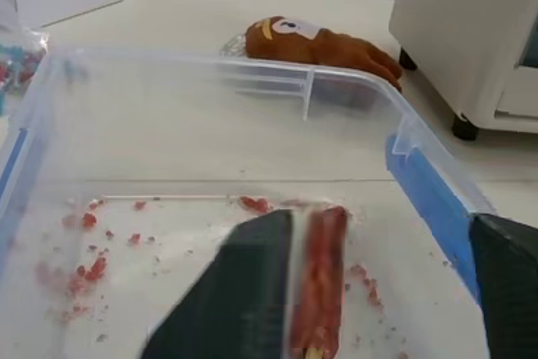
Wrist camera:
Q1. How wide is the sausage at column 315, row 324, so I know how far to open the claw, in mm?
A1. 16 millimetres

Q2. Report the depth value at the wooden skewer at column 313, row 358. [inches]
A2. 7 inches

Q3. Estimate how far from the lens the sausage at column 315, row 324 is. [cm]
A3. 19 centimetres

